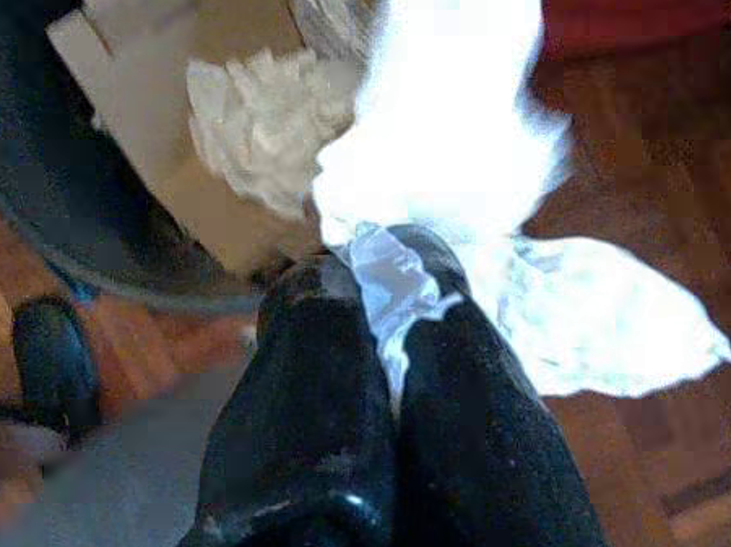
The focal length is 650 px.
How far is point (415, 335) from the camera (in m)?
0.066
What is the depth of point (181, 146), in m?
0.468
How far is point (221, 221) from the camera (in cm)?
46.3
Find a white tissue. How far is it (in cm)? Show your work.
Pixel: (267, 111)
Endpoints: (227, 180), (287, 56)
Size in the image = √((287 − 227)² + (180 − 56)²) = 138 px
Real size ≈ 9.9 cm
Depth = focal length × real size ÷ size in the image = 650 × 9.9 ÷ 138 = 46.6 cm
